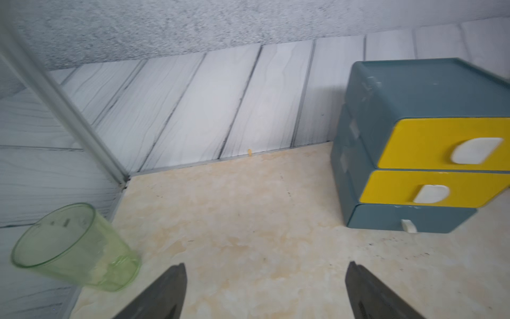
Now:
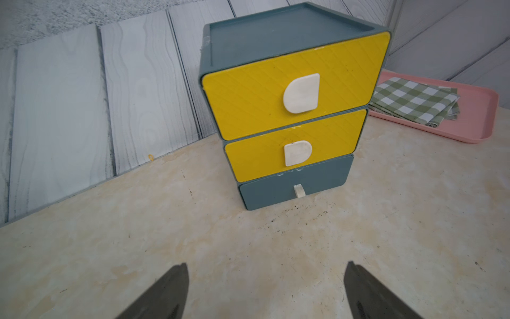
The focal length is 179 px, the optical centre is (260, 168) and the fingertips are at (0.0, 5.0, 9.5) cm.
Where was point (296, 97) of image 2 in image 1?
[467, 151]
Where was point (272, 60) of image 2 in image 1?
[464, 119]
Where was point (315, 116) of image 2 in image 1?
[468, 168]
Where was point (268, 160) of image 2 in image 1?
[399, 192]
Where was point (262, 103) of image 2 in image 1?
[430, 147]
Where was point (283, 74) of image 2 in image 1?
[466, 132]
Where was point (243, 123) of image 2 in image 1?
[402, 159]
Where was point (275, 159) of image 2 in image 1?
[404, 193]
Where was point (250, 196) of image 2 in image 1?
[359, 216]
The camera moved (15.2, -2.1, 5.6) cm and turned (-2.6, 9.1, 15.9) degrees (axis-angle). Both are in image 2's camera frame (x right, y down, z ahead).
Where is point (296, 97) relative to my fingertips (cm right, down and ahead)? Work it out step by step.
In image 1: (467, 151)
Lens distortion: small
Corrected for the turn = (467, 151) rotated by (2.6, -9.1, -15.9) degrees = (401, 101)
Disparity in x = 401 - 296 = 105 px
Pixels from centre = 401 - 260 = 141 px
Depth = (focal length · move right - pixels from centre · move ahead) / disparity = (179 · 15.2 - 141 · 5.6) / 105 = (2720.8 - 789.6) / 105 = 1931.2 / 105 = 18.4 cm
Right of the camera ≈ 3.7 cm
Down from the camera ≈ -6.9 cm
From the fingertips = (right, down, depth) - fingertips = (3.7, -6.9, 18.4) - (0.0, 5.0, 9.5) = (3.7, -11.9, 8.9) cm
Between the fingers? no
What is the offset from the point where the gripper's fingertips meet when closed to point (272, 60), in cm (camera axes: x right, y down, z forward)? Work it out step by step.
In image 1: (464, 119)
Lens distortion: small
Corrected for the turn = (464, 119) rotated by (2.6, -9.1, -15.9) degrees = (393, 74)
Disparity in x = 393 - 272 = 121 px
Pixels from centre = 393 - 260 = 133 px
Depth = (focal length · move right - pixels from centre · move ahead) / disparity = (179 · 15.2 - 133 · 5.6) / 121 = (2720.8 - 744.8) / 121 = 1976 / 121 = 16.3 cm
Right of the camera ≈ 1.1 cm
Down from the camera ≈ -9.2 cm
From the fingertips = (right, down, depth) - fingertips = (1.1, -9.2, 16.3) - (0.0, 5.0, 9.5) = (1.1, -14.2, 6.8) cm
Between the fingers? no
